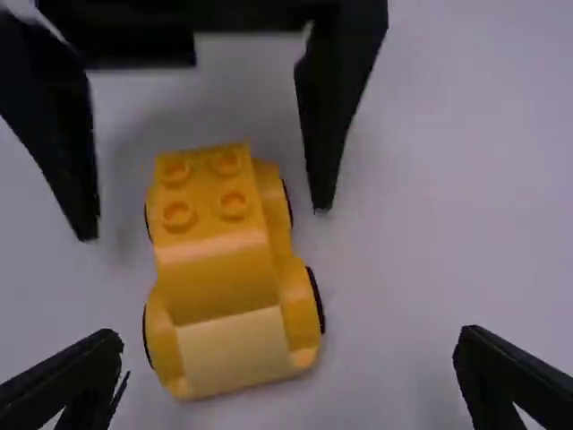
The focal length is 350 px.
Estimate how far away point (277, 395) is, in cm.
13.1
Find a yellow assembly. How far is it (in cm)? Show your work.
Position in the image: (234, 318)
Opposite edges: (198, 149), (245, 386)
Apparent size = √((245 − 198)² + (386 − 149)²) = 242 px
Physical size ≈ 8.3 cm
Distance = focal length × physical size / apparent size = 350 × 8.3 / 242 = 12.0 cm
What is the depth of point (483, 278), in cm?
15.5
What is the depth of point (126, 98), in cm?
23.3
